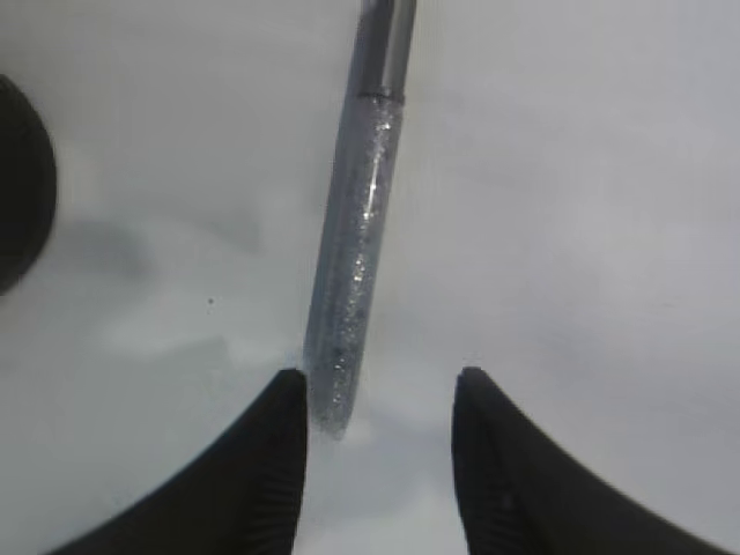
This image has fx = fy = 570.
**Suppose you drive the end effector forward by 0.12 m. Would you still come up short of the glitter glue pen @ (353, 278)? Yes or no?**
No

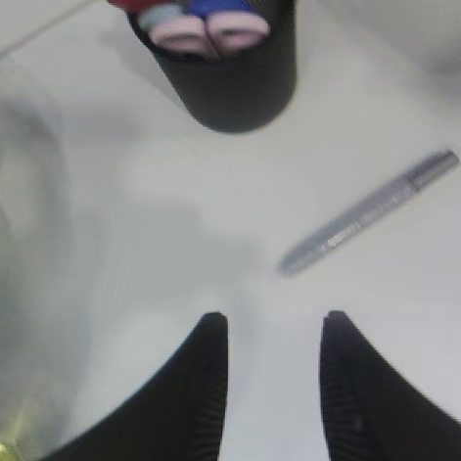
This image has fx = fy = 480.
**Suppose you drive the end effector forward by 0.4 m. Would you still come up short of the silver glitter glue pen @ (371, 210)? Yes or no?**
No

